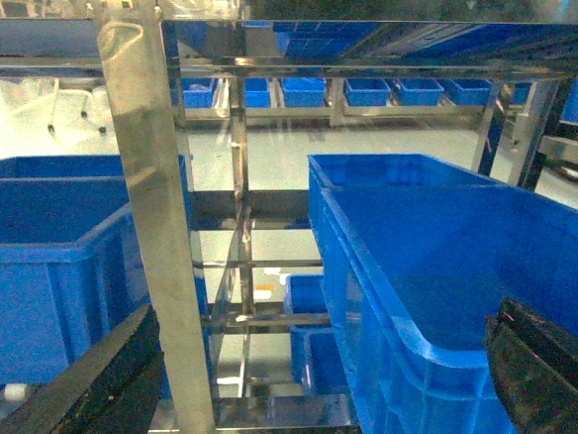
- camera-nearest of pixel x=88, y=428 and pixel x=181, y=251: pixel x=88, y=428
- pixel x=570, y=212 distance from lens (millimeters): 534
- pixel x=512, y=173 z distance from camera (millimeters): 1066
- range to pixel x=437, y=390 (millimeters): 243
- depth at pixel x=397, y=370 (millimeters): 286
- range to pixel x=543, y=235 (millimeters): 581
